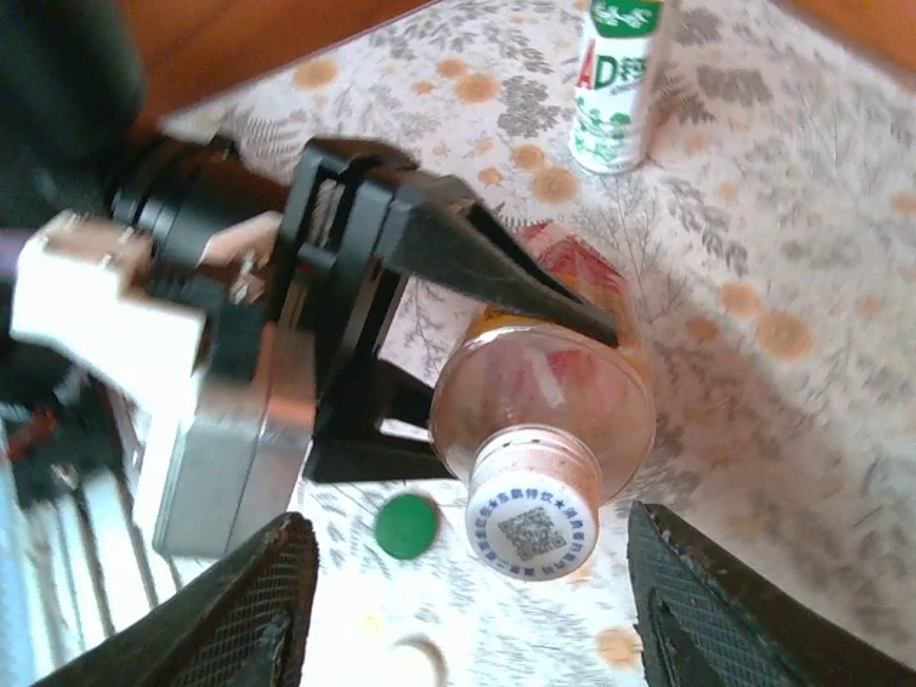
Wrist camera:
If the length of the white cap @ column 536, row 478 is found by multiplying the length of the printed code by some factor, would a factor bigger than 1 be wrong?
No
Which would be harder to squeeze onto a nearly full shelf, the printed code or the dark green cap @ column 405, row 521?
The dark green cap
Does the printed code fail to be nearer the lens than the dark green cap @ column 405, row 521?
No
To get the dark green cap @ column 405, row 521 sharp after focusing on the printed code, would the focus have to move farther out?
Yes
